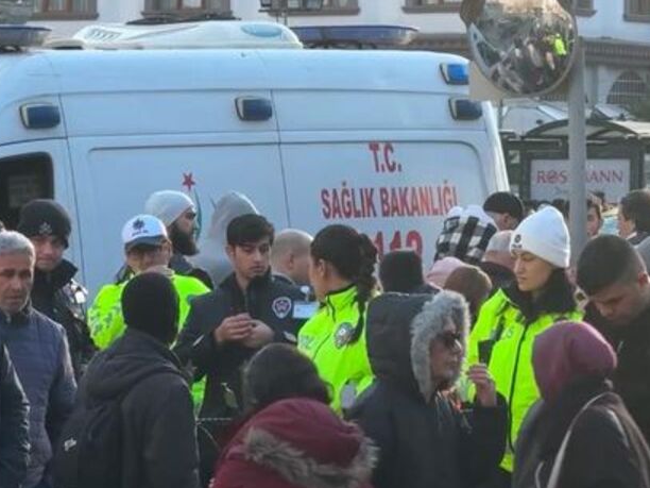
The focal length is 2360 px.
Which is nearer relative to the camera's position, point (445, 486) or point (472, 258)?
point (445, 486)

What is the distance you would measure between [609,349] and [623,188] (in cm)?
1342

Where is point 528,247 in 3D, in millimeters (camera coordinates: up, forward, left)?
(-11, 8164, -704)

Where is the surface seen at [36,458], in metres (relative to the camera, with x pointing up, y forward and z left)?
(-0.77, 8.49, 1.03)

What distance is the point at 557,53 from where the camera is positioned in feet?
31.0

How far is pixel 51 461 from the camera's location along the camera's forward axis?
8.55 m

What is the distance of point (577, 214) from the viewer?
375 inches

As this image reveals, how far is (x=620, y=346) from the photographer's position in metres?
7.73

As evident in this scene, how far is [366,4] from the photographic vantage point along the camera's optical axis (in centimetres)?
5673

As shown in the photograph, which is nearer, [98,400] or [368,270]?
[98,400]

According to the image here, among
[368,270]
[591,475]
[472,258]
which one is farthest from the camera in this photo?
[472,258]

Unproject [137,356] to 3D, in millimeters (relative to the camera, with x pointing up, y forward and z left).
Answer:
(-348, 7336, 579)

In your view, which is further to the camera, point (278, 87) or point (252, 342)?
point (278, 87)

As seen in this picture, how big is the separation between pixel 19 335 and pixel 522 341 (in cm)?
185

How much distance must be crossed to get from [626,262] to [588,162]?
40.6 ft

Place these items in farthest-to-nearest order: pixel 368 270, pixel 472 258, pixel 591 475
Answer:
pixel 472 258
pixel 368 270
pixel 591 475

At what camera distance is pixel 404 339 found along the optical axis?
24.4ft

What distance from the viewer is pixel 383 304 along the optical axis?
24.9 ft

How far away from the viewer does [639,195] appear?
1163cm

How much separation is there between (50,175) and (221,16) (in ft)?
13.5

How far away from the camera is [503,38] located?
9742 mm

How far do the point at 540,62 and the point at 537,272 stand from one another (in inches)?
63.7

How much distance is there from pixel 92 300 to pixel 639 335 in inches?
143
